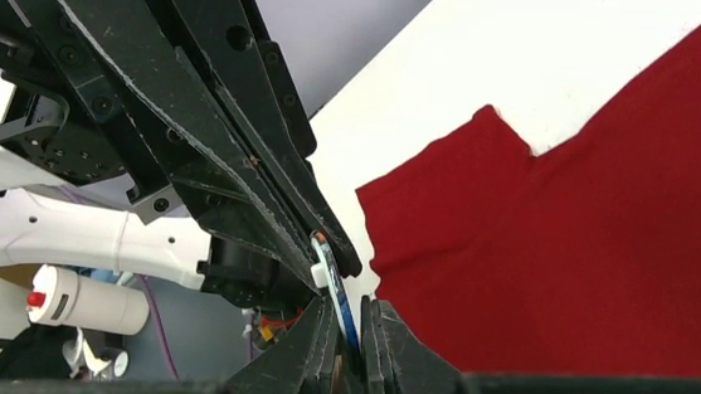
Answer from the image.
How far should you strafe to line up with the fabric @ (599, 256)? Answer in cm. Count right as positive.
19.9
